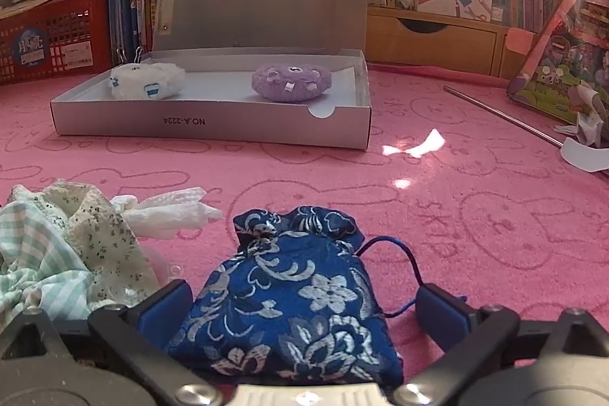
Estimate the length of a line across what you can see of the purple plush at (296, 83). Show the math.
True size ≈ 8.0 cm
Edges: (252, 82), (331, 85)
Size in the image = √((331 − 252)² + (85 − 82)²) = 79 px
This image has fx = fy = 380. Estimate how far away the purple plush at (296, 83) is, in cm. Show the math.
Distance = focal length × true size / size in the image = 380 × 8.0 / 79 = 38.5 cm
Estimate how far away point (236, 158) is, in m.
0.277
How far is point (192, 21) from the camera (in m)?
0.506
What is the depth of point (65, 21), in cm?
50.5
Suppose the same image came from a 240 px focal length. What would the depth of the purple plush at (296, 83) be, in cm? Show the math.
Distance = focal length × true size / size in the image = 240 × 8.0 / 79 = 24.3 cm
